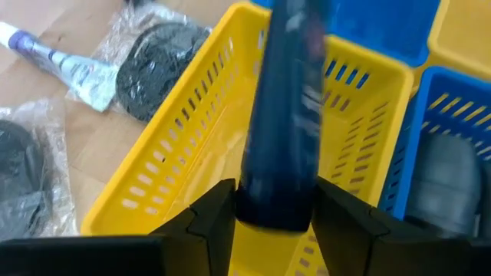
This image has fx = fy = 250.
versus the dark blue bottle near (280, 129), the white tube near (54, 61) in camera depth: farther
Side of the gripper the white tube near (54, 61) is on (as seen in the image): left
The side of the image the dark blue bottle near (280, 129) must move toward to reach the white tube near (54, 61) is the left.
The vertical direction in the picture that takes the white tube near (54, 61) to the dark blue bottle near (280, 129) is down.
